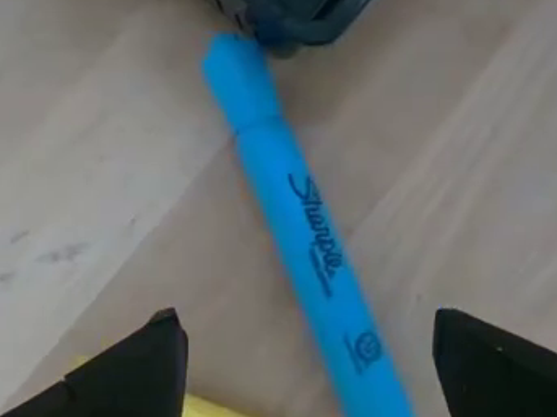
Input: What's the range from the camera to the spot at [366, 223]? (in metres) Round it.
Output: 0.17 m
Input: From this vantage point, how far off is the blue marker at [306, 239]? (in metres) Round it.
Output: 0.14 m
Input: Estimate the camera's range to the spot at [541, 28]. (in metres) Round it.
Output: 0.18 m
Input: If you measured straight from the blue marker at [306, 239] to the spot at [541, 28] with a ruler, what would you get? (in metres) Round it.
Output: 0.11 m
